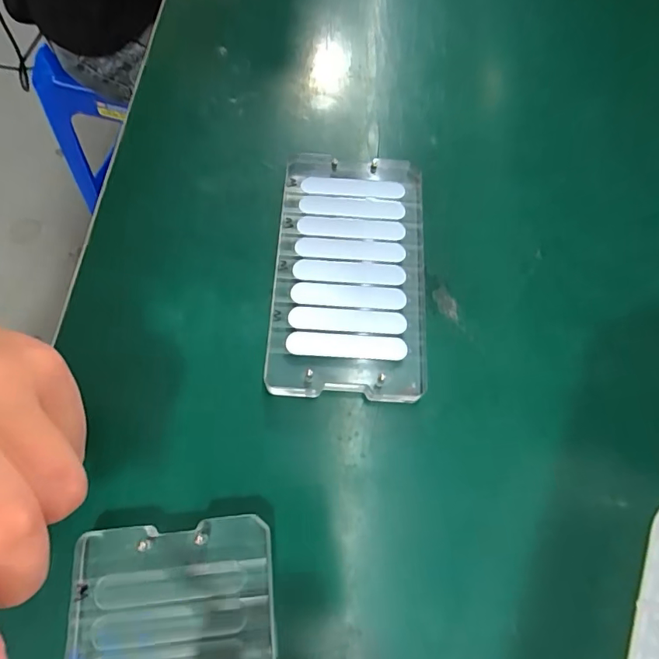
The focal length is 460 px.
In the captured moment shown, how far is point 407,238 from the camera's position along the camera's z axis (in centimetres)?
21.8

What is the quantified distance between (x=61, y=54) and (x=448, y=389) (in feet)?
2.279

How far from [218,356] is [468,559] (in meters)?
0.132

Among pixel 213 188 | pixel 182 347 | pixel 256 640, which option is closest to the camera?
pixel 256 640

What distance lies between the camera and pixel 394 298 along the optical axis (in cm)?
20.5

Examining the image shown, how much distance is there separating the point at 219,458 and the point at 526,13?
60.1cm

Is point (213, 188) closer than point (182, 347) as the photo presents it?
No

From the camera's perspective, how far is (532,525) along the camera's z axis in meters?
0.186

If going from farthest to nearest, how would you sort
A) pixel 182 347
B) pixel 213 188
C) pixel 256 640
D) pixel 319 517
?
pixel 213 188 → pixel 182 347 → pixel 319 517 → pixel 256 640

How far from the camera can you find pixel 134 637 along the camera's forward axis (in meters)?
0.153

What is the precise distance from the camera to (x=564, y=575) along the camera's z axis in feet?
0.587

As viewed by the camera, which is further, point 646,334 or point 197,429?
point 646,334

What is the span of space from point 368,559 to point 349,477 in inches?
1.21

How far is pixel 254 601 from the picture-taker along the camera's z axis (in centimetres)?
16.0

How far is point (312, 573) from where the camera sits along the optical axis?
0.173m

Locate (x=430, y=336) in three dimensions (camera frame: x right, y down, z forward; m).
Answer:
(0.046, 0.003, 0.208)

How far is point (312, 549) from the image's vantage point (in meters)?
0.176

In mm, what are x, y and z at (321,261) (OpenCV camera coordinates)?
(-4, -31, 210)

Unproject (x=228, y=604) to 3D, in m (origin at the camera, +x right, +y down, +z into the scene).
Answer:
(-0.035, 0.095, 0.158)

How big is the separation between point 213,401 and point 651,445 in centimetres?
18.8

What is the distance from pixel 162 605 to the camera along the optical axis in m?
0.157

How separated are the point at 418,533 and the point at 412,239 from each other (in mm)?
129

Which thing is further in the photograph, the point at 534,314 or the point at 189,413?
the point at 534,314
